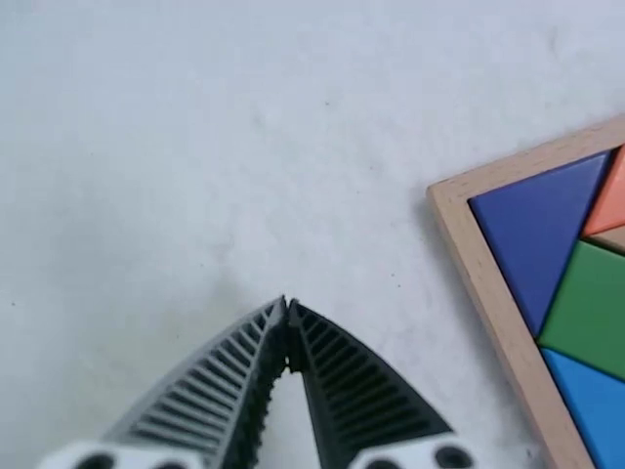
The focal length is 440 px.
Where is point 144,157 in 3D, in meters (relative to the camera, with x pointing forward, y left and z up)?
(0.170, 0.060, 0.027)

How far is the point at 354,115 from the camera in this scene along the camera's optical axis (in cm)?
16.1

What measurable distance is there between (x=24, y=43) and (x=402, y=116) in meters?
0.16

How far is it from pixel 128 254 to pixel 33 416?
2.60 inches

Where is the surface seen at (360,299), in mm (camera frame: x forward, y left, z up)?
(149, -20, -24)

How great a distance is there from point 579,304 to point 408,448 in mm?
84

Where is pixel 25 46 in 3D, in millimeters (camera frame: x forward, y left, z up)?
(187, 116, 77)

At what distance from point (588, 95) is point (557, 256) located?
0.194 ft

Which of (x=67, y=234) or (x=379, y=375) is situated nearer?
(x=379, y=375)

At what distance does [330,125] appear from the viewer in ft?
0.53

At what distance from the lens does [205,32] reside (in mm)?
176

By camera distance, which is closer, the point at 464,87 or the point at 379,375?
the point at 379,375

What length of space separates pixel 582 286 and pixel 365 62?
104 millimetres

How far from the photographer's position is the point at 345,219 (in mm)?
155

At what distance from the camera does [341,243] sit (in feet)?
0.51

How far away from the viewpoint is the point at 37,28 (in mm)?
187

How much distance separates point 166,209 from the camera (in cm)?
16.5

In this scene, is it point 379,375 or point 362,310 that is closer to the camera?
point 379,375

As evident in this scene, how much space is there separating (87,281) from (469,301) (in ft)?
0.44

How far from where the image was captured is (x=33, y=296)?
16.7 cm

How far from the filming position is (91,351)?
160 mm
